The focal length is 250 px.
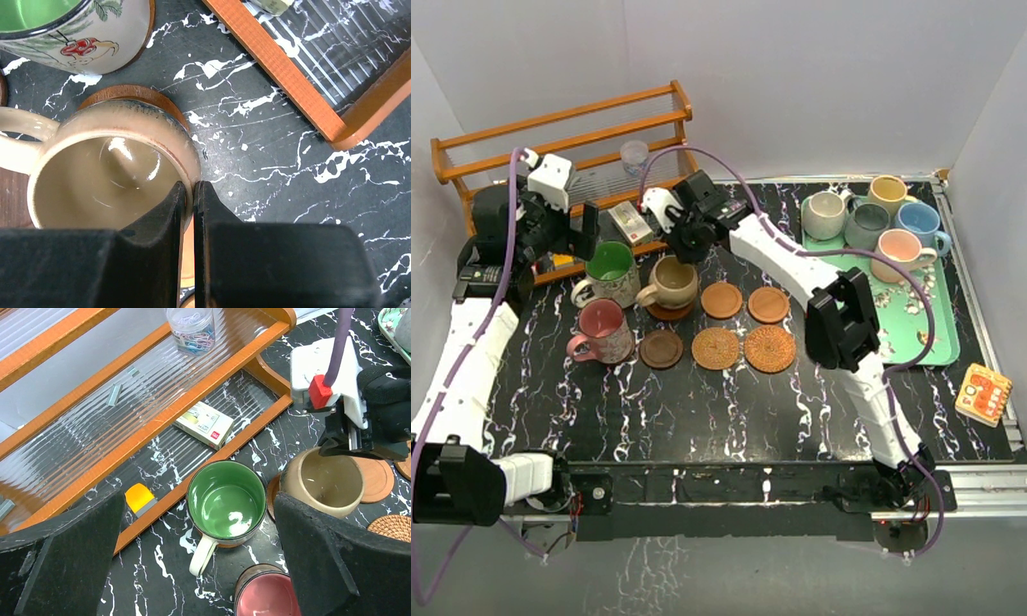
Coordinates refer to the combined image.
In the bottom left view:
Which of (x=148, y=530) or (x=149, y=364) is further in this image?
(x=148, y=530)

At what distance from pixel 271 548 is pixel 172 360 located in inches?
12.68

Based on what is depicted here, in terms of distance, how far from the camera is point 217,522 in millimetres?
399

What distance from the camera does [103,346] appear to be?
33.5cm

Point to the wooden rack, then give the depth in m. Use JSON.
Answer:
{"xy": [161, 385], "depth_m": 0.349}

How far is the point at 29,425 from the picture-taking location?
1.114ft

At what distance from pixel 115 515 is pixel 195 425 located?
32.8cm

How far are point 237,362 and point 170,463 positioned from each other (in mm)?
217

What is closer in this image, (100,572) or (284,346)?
(100,572)

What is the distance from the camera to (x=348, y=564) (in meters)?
0.072

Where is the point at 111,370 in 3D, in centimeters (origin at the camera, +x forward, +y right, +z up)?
(36.3, -12.9, 13.5)

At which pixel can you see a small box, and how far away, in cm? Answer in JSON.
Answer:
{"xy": [204, 425], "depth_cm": 44.5}

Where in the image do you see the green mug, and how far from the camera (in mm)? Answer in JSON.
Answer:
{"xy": [226, 504], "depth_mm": 409}

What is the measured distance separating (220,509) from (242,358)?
0.228 metres

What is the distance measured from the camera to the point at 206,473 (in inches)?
13.53

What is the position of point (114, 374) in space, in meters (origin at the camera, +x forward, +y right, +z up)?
(0.363, -0.126, 0.129)

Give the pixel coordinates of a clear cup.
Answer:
(189, 320)

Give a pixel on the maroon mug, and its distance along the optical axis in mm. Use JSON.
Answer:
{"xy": [269, 596], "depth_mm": 275}

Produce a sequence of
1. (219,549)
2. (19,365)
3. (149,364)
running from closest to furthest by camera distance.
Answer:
1. (19,365)
2. (149,364)
3. (219,549)

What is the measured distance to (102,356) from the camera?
0.349 meters

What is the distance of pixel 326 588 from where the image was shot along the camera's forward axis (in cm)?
8.5

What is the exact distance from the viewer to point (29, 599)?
70mm
